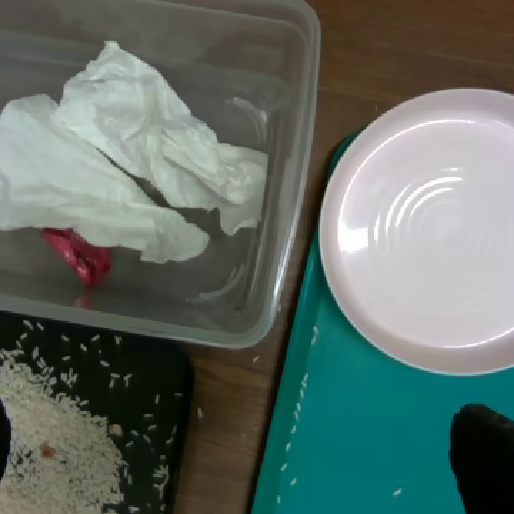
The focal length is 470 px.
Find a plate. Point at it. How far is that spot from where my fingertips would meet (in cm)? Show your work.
Where the fingertips would meet: pixel (228, 422), depth ≈ 9.5 cm
Plate: pixel (467, 213), depth ≈ 32.2 cm
Forward = object depth - fingertip depth = 32.2 - 9.5 = 22.7 cm
Right of the fingertips ≈ 16.4 cm
Down from the fingertips ≈ -6.5 cm
Total distance = √(forward² + right² + down²) = √(22.7² + 16.4² + (-6.5)²) = 28.7 cm
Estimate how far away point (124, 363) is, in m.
0.33
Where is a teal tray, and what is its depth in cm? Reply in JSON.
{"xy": [366, 461], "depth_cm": 32.1}
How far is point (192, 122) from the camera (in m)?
0.32
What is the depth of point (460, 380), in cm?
32.1
